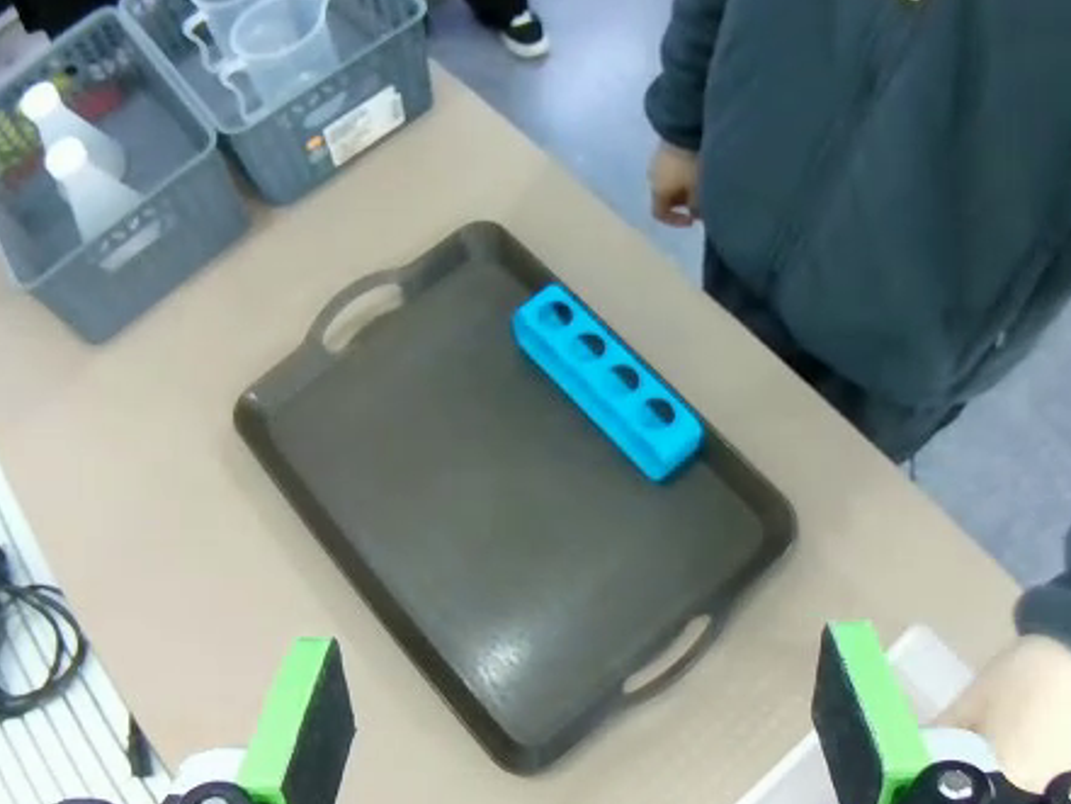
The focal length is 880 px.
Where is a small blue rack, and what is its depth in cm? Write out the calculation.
Position in the image: (571, 346)
Edge pixels: (529, 302), (687, 460)
Span in the image = sqrt((687 - 529)^2 + (460 - 302)^2) = 223 px
Real span: about 17.5 cm
Distance = focal length * real span / span in the image = 880 * 17.5 / 223 = 69.1 cm
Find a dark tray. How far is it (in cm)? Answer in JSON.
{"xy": [533, 572], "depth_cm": 65.8}
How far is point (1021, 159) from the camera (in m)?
0.462
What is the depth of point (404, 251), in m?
0.789
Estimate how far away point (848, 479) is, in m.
0.677
